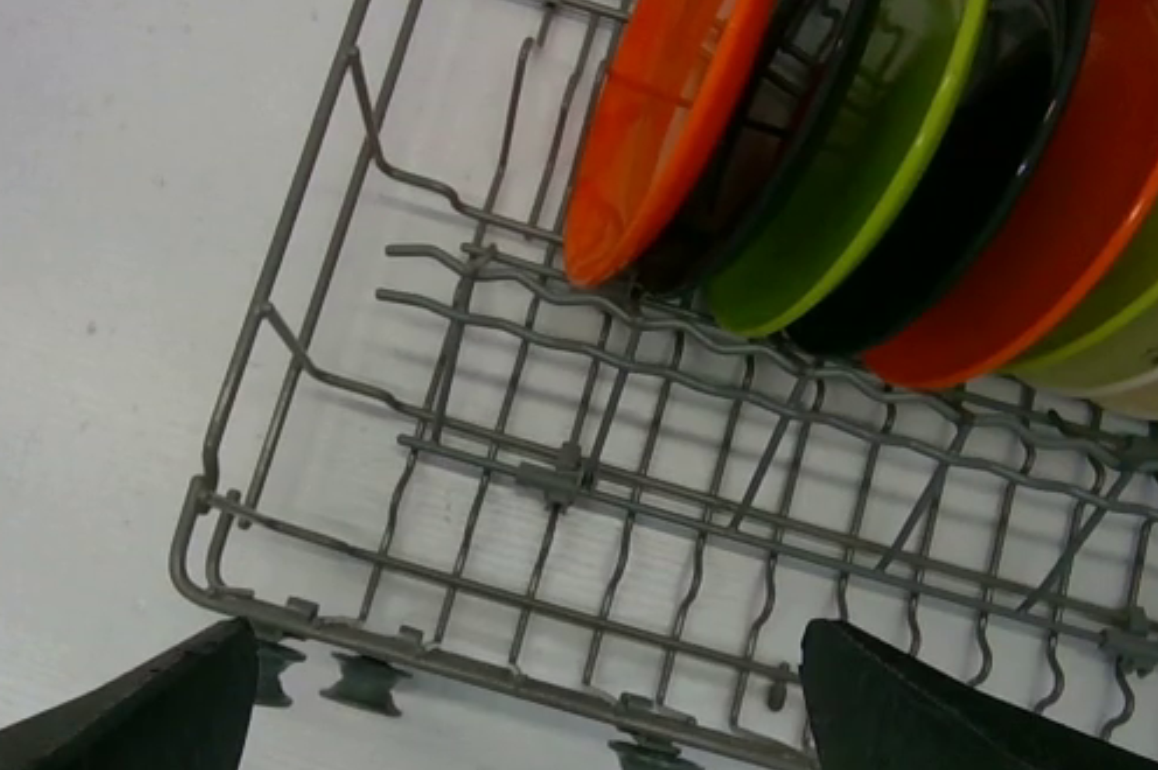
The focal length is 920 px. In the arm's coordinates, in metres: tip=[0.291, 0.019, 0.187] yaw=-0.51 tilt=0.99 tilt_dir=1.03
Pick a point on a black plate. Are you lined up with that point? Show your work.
Black plate: pixel (1042, 3)
Spot straight below the gripper: (507, 640)
Gap right in the picture ≈ 0.140 m
Gap up in the picture ≈ 0.167 m
Picture right, in the arm's axes = (cos(yaw), sin(yaw)) = (cos(-0.51), sin(-0.51)) = (0.873, -0.488)
Picture up, in the arm's axes = (-sin(yaw), cos(yaw)) = (0.488, 0.873)
Move = gap right × picture right + gap up × picture up = 0.140 × (0.873, -0.488) + 0.167 × (0.488, 0.873) = (0.204, 0.077) m
Goal = tip + move = (0.291, 0.019) + (0.204, 0.077) = (0.495, 0.096) m
Distance to move = √(0.204² + 0.077²) = 0.218 m
Lined up (within 0.02 m)? 0.218 ≥ 0.02, so no
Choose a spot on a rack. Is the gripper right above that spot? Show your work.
Rack: pixel (559, 495)
Spot straight below the gripper: (507, 640)
Gap right in the picture ≈ 0.019 m
Gap up in the picture ≈ 0.053 m
Picture right, in the arm's axes = (cos(yaw), sin(yaw)) = (cos(-0.51), sin(-0.51)) = (0.873, -0.488)
Picture up, in the arm's axes = (-sin(yaw), cos(yaw)) = (0.488, 0.873)
Move = gap right × picture right + gap up × picture up = 0.019 × (0.873, -0.488) + 0.053 × (0.488, 0.873) = (0.042, 0.037) m
Goal = tip + move = (0.291, 0.019) + (0.042, 0.037) = (0.333, 0.056) m
Distance to move = √(0.042² + 0.037²) = 0.056 m
Lined up (within 0.02 m)? 0.056 ≥ 0.02, so no
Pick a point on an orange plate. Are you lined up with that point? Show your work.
Orange plate: pixel (1124, 127)
Spot straight below the gripper: (507, 640)
Gap right in the picture ≈ 0.168 m
Gap up in the picture ≈ 0.138 m
Picture right, in the arm's axes = (cos(yaw), sin(yaw)) = (cos(-0.51), sin(-0.51)) = (0.873, -0.488)
Picture up, in the arm's axes = (-sin(yaw), cos(yaw)) = (0.488, 0.873)
Move = gap right × picture right + gap up × picture up = 0.168 × (0.873, -0.488) + 0.138 × (0.488, 0.873) = (0.214, 0.038) m
Goal = tip + move = (0.291, 0.019) + (0.214, 0.038) = (0.505, 0.057) m
Distance to move = √(0.214² + 0.038²) = 0.217 m
Lined up (within 0.02 m)? 0.217 ≥ 0.02, so no
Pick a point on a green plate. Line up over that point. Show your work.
Green plate: pixel (895, 110)
Spot straight below the gripper: (507, 640)
Gap right in the picture ≈ 0.104 m
Gap up in the picture ≈ 0.140 m
Picture right, in the arm's axes = (cos(yaw), sin(yaw)) = (cos(-0.51), sin(-0.51)) = (0.873, -0.488)
Picture up, in the arm's axes = (-sin(yaw), cos(yaw)) = (0.488, 0.873)
Move = gap right × picture right + gap up × picture up = 0.104 × (0.873, -0.488) + 0.140 × (0.488, 0.873) = (0.159, 0.071) m
Goal = tip + move = (0.291, 0.019) + (0.159, 0.071) = (0.450, 0.090) m
Distance to move = √(0.159² + 0.071²) = 0.174 m
Lined up to begin with (within 0.02 m)? 0.174 ≥ 0.02, so no
